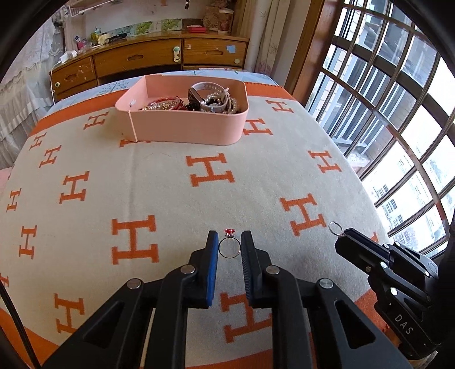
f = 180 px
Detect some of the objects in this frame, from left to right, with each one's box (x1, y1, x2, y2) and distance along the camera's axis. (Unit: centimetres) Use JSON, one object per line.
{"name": "pink plastic box", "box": [115, 75, 249, 145], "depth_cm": 18.4}
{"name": "red bracelet", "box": [142, 97, 183, 110], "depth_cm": 23.9}
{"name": "wooden drawer cabinet", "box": [183, 38, 247, 67], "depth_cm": 68.1}
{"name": "wristwatch", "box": [188, 82, 232, 113], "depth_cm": 21.4}

